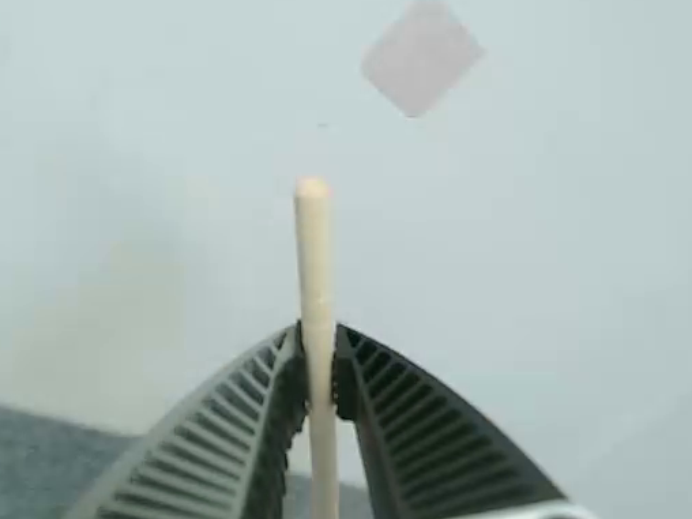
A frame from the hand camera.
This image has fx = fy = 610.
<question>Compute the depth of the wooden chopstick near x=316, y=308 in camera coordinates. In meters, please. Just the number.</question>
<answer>0.117</answer>
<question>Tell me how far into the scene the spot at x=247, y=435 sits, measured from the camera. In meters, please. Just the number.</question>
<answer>0.097</answer>
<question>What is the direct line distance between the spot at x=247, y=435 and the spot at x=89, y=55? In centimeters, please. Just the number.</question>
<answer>28.7</answer>
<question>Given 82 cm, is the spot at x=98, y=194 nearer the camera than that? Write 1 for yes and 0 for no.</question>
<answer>1</answer>
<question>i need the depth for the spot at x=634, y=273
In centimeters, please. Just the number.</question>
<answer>54.3</answer>
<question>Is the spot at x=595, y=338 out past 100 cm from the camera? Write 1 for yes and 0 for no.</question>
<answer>0</answer>
